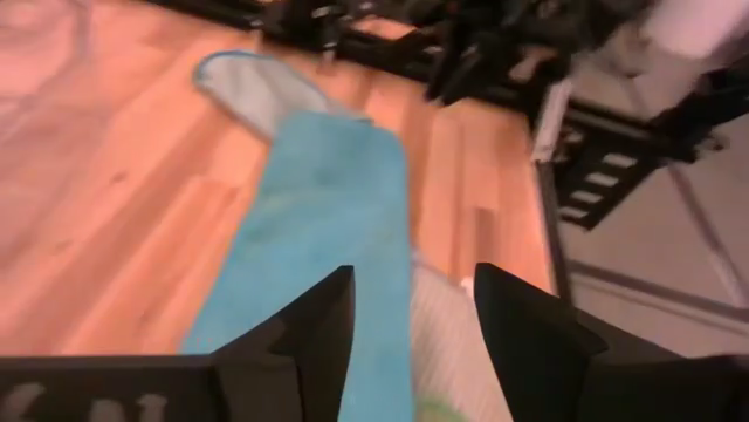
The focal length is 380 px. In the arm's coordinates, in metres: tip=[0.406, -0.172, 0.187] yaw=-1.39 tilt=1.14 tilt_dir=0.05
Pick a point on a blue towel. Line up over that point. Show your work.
Blue towel: at (325, 220)
Spot straight below the gripper: below the image
Offset right in the image ≈ -0.014 m
Offset up in the image ≈ 0.183 m
Image right, in the arm's axes = (cos(yaw), sin(yaw)) = (cos(-1.39), sin(-1.39)) = (0.180, -0.984)
Image up, in the arm's axes = (-sin(yaw), cos(yaw)) = (0.984, 0.180)
Move = offset right × image right + offset up × image up = -0.014 × (0.180, -0.984) + 0.183 × (0.984, 0.180) = (0.178, 0.047) m
Target = tip + move = (0.406, -0.172) + (0.178, 0.047) = (0.584, -0.125) m
Distance to move = √(0.178² + 0.047²) = 0.184 m
Lined up before moving (within 0.02 m)? 0.184 ≥ 0.02, so no
